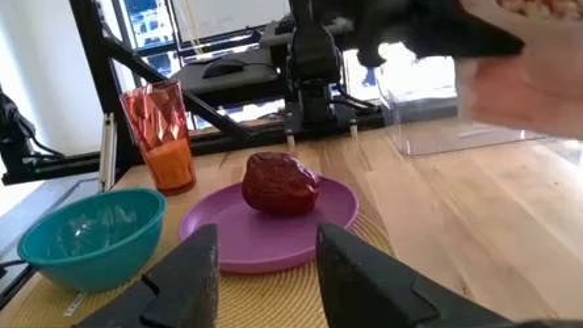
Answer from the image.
Would the teal bowl go between two walls 180 mm apart? Yes.
which is deeper the teal bowl or the purple plate The purple plate.
Could you tell me the width of the red fruit seen at [280, 188]? Approx. 83 mm.
Report the point-to-point distance between the red fruit seen at [280, 188] and the purple plate seen at [265, 243]. Approx. 61 mm.
